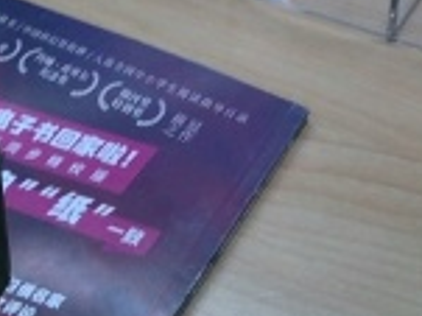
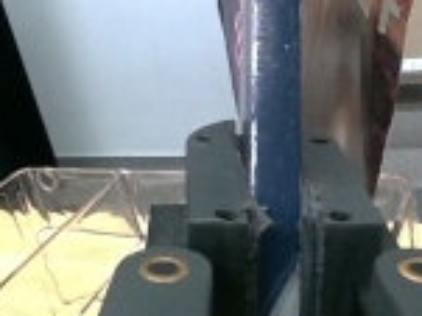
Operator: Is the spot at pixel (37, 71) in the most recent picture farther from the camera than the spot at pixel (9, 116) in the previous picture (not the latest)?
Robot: Yes
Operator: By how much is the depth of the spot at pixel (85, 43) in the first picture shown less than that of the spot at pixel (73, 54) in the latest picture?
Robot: 154.9 cm
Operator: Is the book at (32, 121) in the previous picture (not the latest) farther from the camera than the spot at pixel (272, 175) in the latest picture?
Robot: Yes
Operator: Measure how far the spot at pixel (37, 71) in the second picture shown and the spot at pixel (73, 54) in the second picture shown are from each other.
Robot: ~16.0 cm
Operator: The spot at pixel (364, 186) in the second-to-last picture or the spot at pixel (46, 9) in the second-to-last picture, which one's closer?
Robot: The spot at pixel (364, 186) in the second-to-last picture
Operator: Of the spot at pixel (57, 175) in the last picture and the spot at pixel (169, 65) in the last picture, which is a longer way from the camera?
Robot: The spot at pixel (169, 65) in the last picture
